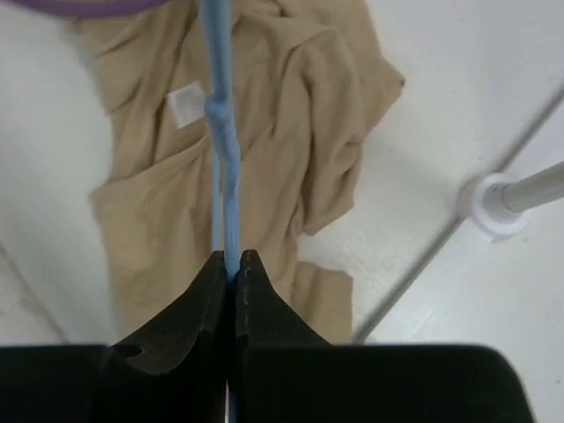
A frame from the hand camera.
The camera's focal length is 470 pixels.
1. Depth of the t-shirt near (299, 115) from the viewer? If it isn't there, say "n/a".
39.4 centimetres
